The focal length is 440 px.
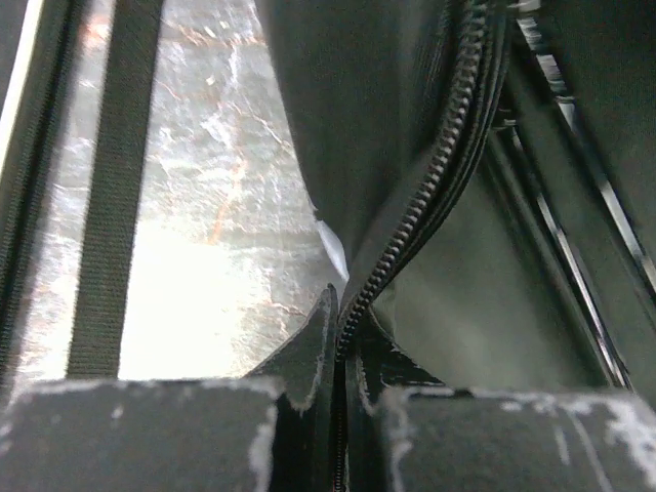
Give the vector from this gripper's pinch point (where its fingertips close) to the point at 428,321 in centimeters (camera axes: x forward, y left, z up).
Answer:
(4.5, -4.0, -1.4)

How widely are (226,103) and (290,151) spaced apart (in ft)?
0.11

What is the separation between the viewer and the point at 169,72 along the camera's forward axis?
19.1cm

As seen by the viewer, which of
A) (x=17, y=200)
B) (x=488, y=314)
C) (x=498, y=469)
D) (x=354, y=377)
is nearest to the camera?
(x=498, y=469)

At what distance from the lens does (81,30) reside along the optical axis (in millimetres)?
186

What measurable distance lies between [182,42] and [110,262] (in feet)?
0.32

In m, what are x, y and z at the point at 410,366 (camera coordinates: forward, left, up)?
(0.086, -0.016, -0.024)

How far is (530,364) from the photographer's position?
0.20m

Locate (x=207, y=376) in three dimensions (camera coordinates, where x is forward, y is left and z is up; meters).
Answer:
(0.186, 0.050, -0.054)

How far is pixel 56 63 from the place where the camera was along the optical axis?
0.18m

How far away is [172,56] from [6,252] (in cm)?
10.2

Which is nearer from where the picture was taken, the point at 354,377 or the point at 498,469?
the point at 498,469

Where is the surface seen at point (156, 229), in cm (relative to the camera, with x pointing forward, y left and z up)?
(18.7, 7.1, 0.7)

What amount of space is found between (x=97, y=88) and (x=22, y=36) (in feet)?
0.11

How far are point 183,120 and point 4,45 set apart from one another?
0.07 m

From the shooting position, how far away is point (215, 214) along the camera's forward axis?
191 millimetres

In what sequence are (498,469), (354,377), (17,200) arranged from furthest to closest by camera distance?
(17,200) > (354,377) > (498,469)

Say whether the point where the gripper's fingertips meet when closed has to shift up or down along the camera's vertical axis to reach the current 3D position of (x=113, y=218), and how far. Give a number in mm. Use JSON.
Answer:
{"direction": "up", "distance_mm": 30}

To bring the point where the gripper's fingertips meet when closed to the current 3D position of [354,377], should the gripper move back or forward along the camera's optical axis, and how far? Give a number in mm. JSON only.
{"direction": "back", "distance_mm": 68}

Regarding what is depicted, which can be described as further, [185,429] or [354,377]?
[354,377]

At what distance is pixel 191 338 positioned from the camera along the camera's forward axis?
0.19 meters

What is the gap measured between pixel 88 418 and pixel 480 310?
186 mm

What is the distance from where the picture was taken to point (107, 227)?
183 millimetres

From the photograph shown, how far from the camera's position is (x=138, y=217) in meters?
0.19

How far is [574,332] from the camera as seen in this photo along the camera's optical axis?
0.20m

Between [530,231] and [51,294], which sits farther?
[530,231]

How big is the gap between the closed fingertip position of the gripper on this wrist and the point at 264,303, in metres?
0.05
